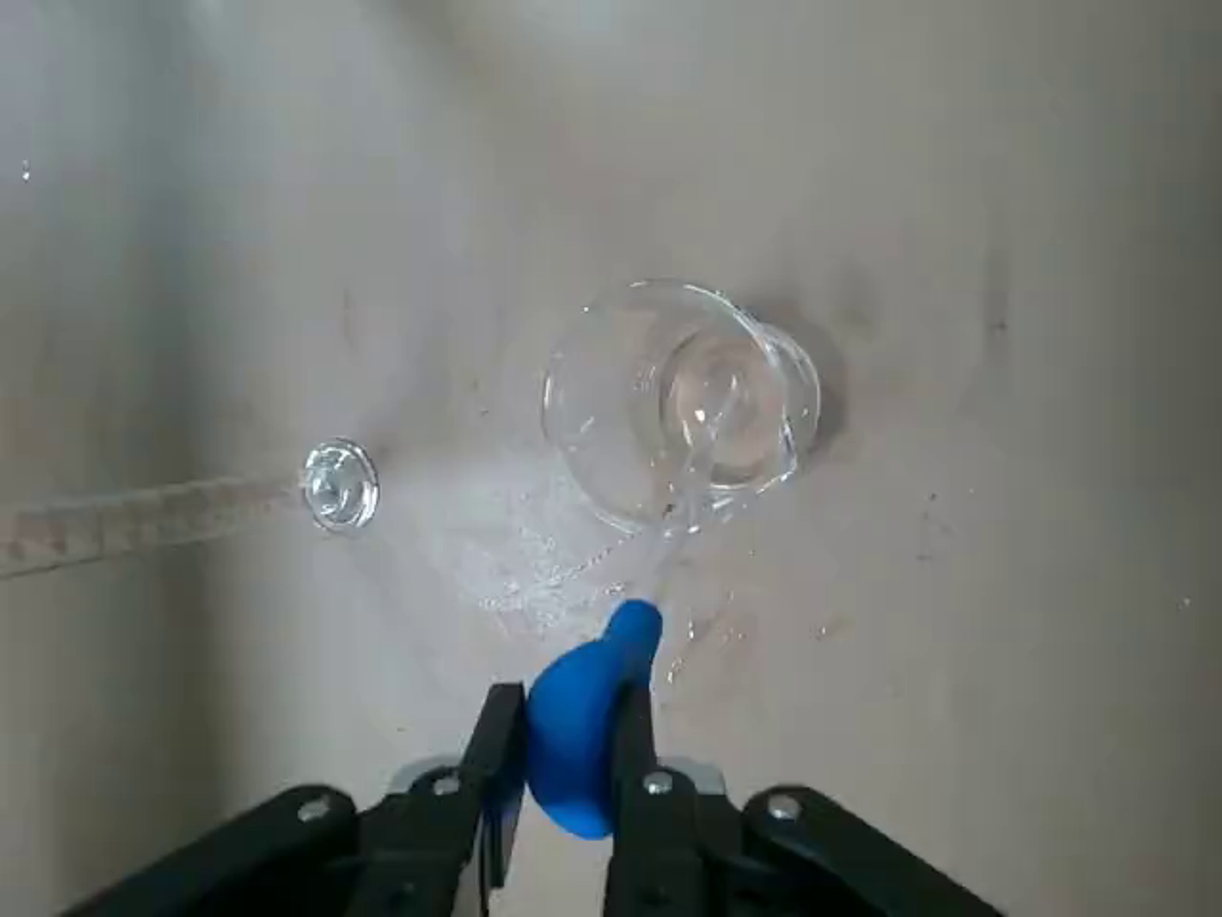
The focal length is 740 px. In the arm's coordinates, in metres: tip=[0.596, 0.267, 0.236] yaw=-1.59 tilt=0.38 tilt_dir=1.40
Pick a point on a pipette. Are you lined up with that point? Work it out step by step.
Pipette: at (577, 734)
Going straight down, the gripper lands at: (573, 720)
Error right in the image ≈ 0.007 m
Error up in the image ≈ 0.004 m
Image right, in the arm's axes = (cos(yaw), sin(yaw)) = (cos(-1.59), sin(-1.59)) = (-0.019, -1.000)
Image up, in the arm's axes = (-sin(yaw), cos(yaw)) = (1.000, -0.019)
Move = error right · image right + error up · image up = 0.007 · (-0.019, -1.000) + 0.004 · (1.000, -0.019) = (0.004, -0.007) m
Target = tip + move = (0.596, 0.267) + (0.004, -0.007) = (0.600, 0.260) m
Length of the move = √(0.004² + (-0.007)²) = 0.008 m
Lined up (within 0.02 m)? 0.008 < 0.02, so yes
